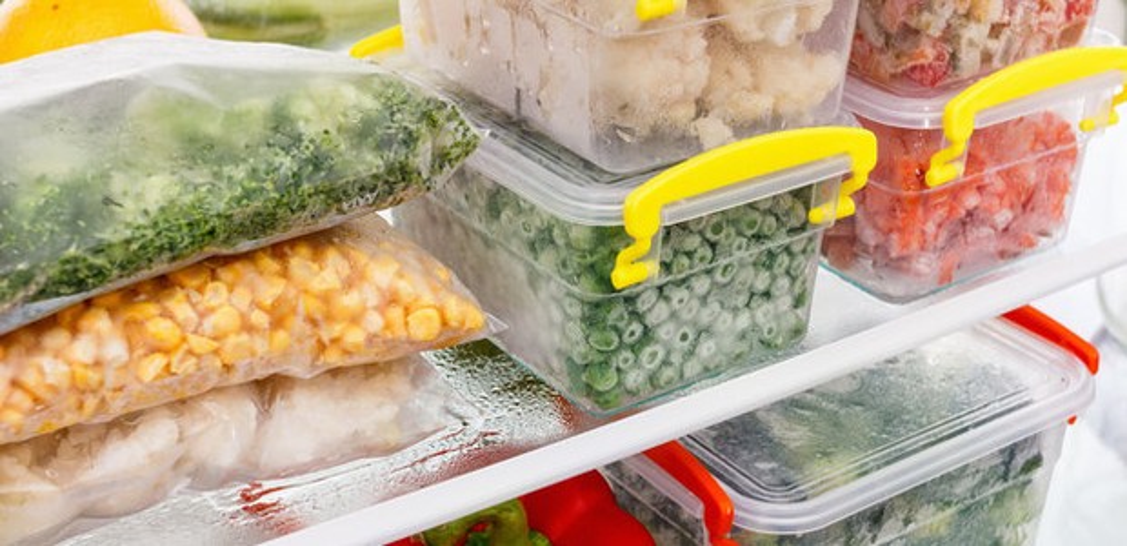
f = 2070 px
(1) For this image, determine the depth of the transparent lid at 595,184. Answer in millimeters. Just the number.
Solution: 726
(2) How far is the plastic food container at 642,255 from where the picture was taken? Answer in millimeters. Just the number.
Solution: 730
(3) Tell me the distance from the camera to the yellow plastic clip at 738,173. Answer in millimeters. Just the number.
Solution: 737
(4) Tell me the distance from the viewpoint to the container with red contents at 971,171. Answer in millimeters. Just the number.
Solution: 822
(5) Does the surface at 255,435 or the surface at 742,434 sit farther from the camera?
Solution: surface at 742,434
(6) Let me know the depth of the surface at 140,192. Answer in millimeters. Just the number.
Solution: 659
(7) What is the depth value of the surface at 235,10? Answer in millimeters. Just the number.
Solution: 930
